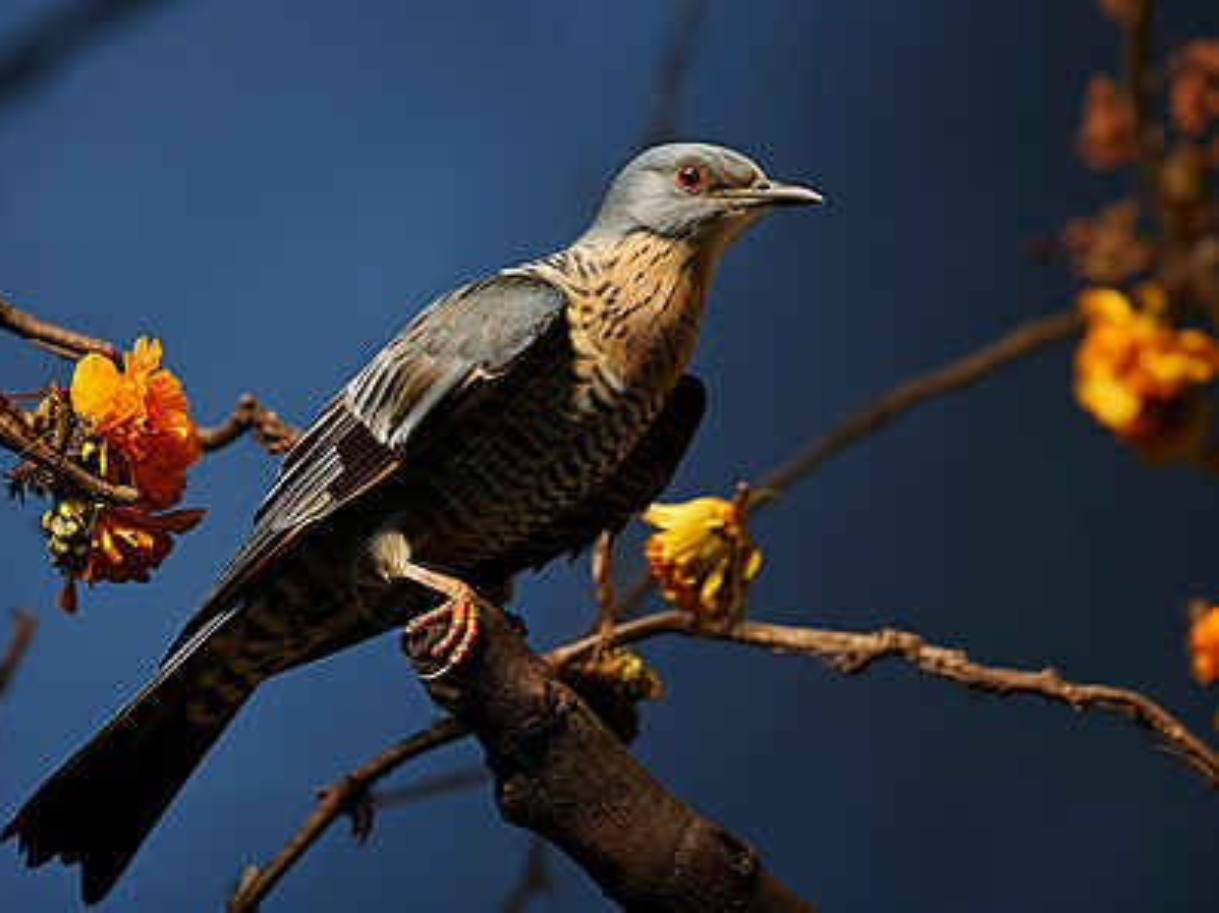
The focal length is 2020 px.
> the depth at the blossom cluster at (132, 459) in cm? Leave out the unit.
52.4
> The spot at pixel (1183, 227) is how far from the bird at (435, 480) in cm? Leave out the unit.
27.0
> Tell me how far into the scene the bird at (435, 480) sits, measured from the camera. (in cm) Leave out the unit.
59.1
> Which sits in front relative to the camera, the spot at pixel (1183, 227) or the spot at pixel (468, 386)?
spot at pixel (1183, 227)
> Depth-wise, which is further back, the spot at pixel (325, 517) or the spot at pixel (1168, 343)?
spot at pixel (325, 517)
> I'm wondering how far the blossom cluster at (132, 459) is from the spot at pixel (1168, 343). (in cm) Leave out the unit.
26.8
